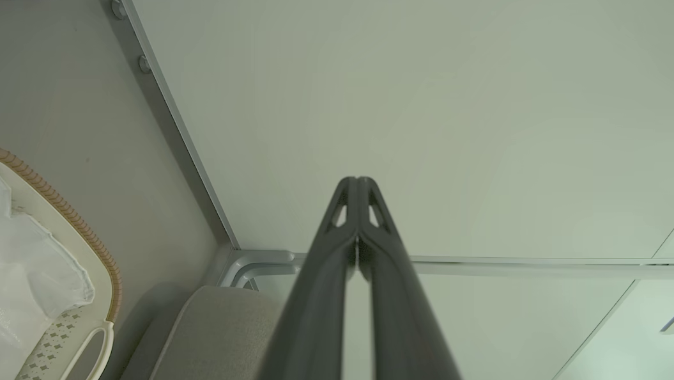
the point at x=183, y=114 vs the point at x=191, y=176 closest: The point at x=183, y=114.
distance camera to the point at x=147, y=324: 68.7 cm.
the point at x=642, y=60 observed depth: 44.9 cm.
